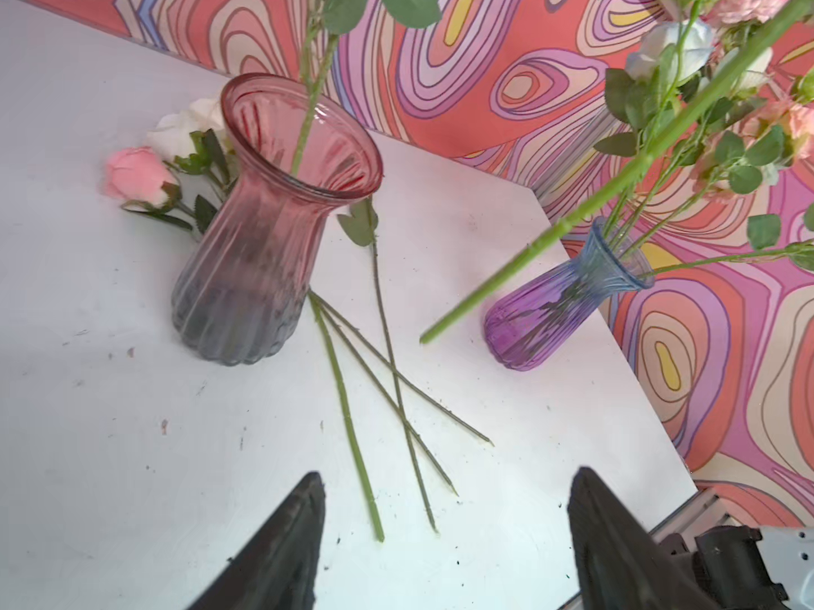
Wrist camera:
the pink bud seen at x=135, y=176 left or right of hand ... left
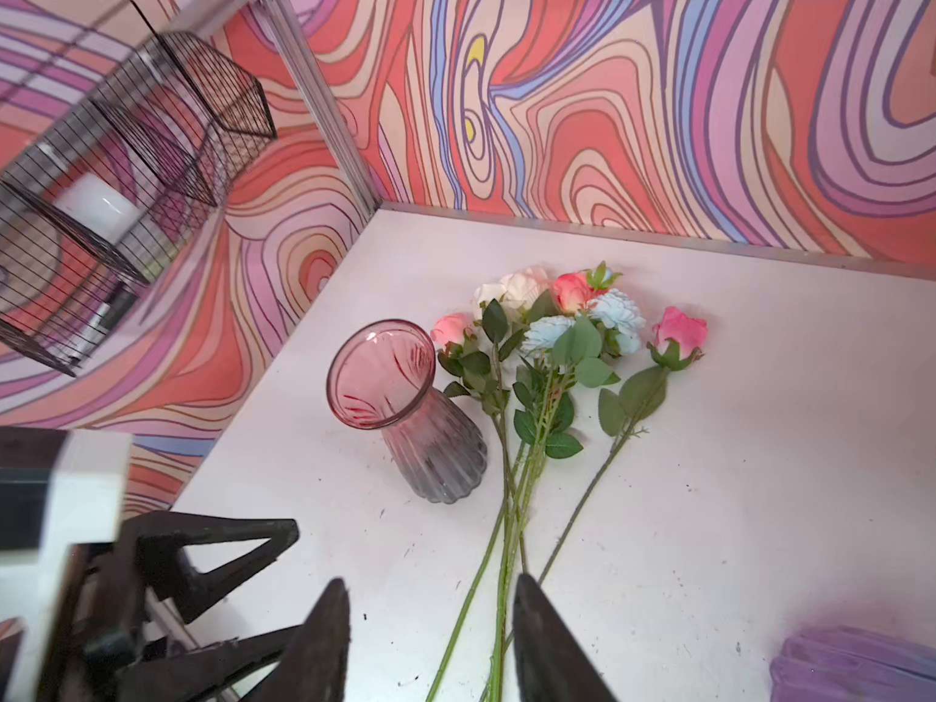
the purple vase seen at x=850, y=677 left or right of hand ... right
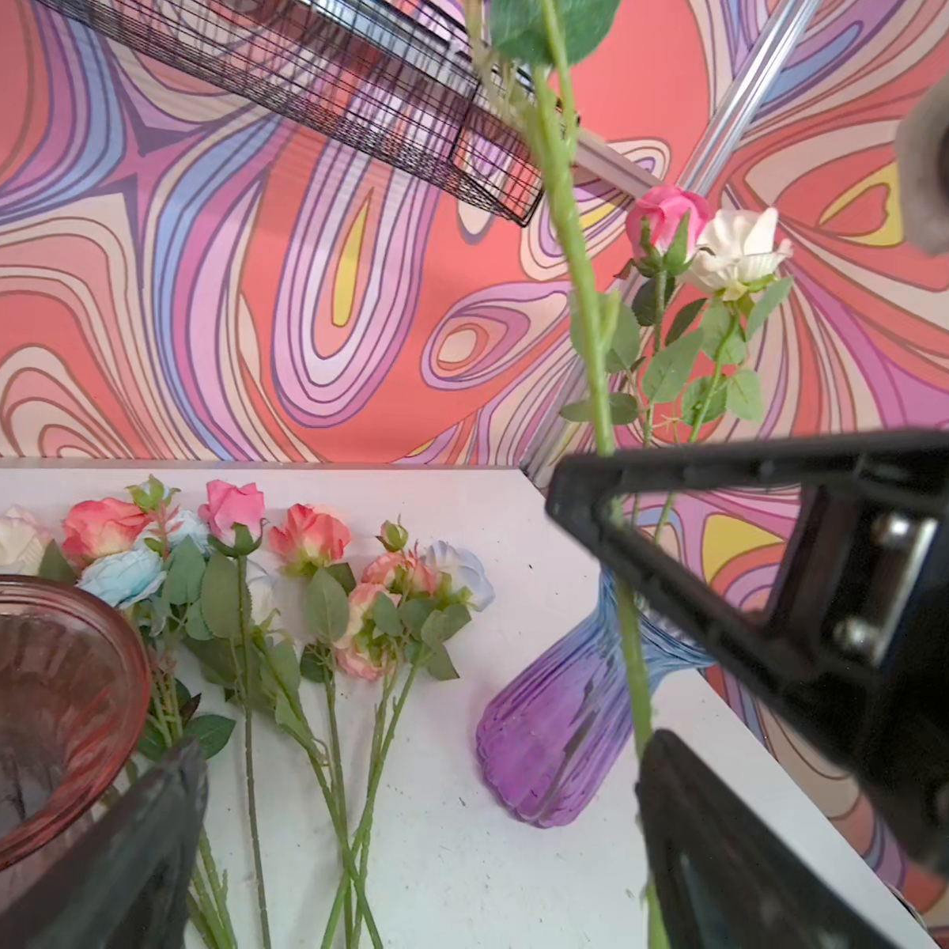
the blue-purple vase seen at x=559, y=739 left or right of hand ... right
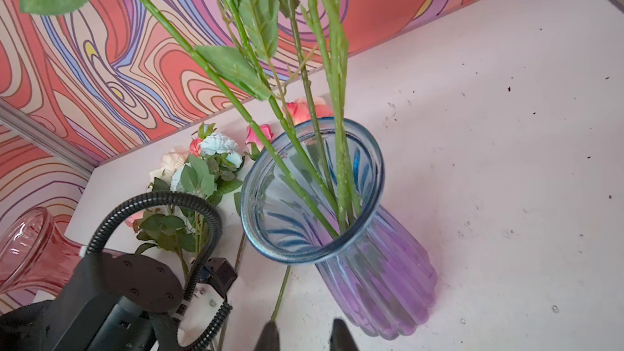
the purple vase seen at x=383, y=287 left or right of hand ... right
